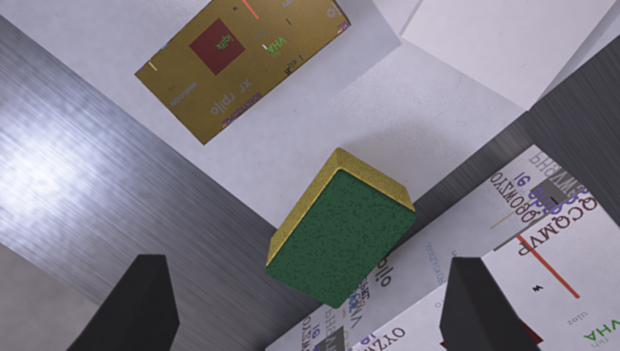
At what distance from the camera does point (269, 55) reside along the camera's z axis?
0.211 m

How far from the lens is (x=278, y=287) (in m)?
0.318

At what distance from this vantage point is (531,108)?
0.253m

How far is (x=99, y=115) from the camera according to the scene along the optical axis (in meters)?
0.261

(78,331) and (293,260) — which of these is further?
(78,331)

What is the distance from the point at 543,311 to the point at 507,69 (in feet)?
0.466

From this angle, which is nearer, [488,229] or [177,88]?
[177,88]

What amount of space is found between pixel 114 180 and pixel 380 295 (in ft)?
0.629

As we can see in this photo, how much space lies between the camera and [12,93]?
25.6cm

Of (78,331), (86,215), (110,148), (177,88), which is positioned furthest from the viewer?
(78,331)

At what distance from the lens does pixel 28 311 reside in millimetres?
486

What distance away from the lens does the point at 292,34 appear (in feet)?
0.676

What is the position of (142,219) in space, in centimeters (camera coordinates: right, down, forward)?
(-11.7, 3.1, 29.4)

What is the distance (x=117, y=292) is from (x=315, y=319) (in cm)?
24.6

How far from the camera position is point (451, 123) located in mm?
257

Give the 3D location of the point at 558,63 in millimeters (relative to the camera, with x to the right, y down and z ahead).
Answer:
(136, -61, 231)

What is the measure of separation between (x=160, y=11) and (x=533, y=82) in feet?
0.690

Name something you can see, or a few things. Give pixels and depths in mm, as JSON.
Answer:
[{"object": "sponge", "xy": [339, 229], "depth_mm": 248}, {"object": "box", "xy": [237, 57], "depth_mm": 211}]
